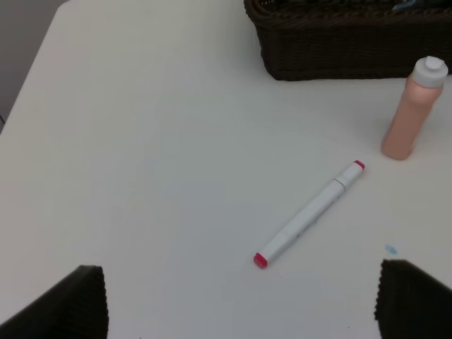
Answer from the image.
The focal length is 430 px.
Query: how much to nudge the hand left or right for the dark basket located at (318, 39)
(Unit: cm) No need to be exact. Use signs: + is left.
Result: -9
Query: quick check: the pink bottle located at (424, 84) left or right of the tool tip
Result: right
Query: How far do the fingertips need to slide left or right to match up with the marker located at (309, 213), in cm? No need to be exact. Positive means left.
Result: -7
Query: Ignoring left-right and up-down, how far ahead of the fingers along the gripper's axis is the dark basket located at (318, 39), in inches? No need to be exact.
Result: 14
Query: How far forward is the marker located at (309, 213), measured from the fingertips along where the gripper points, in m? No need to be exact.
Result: 0.24
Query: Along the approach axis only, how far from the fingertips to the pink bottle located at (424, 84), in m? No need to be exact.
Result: 0.25
